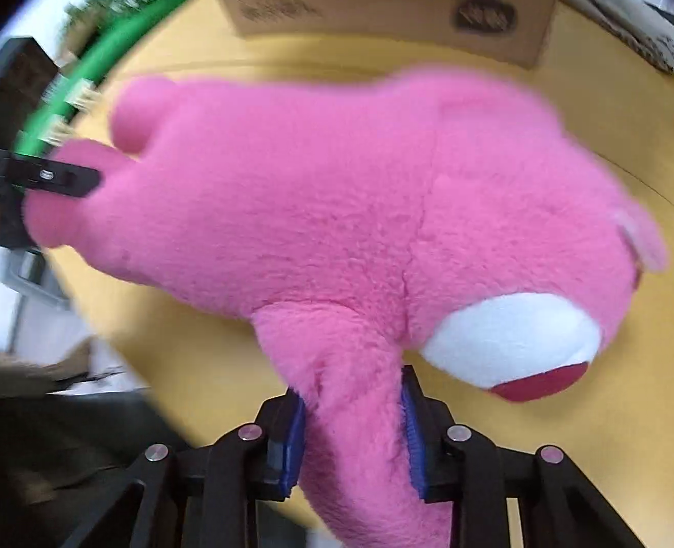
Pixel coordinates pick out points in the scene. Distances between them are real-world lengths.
Operator: Could you work out the distance between the spot at x=301, y=176 and the spot at x=414, y=20?
Robot: 30.3 cm
Operator: Please compute the straight-line distance between the spot at x=263, y=280 and the spot at x=257, y=21.
Robot: 43.4 cm
Operator: Report the point-to-point distance between the spot at x=408, y=70 and the spot at x=345, y=386.
Robot: 31.5 cm
Operator: At what distance from the camera does the spot at x=414, y=20 appear?
Robot: 26.1 cm
